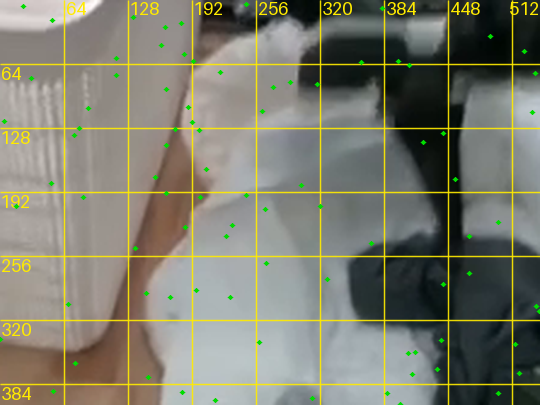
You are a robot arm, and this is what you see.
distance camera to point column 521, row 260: 427 millimetres
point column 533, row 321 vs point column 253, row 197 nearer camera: point column 533, row 321
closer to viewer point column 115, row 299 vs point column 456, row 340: point column 456, row 340
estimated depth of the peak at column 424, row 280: 421 millimetres
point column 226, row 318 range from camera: 428 millimetres
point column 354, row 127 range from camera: 482 millimetres
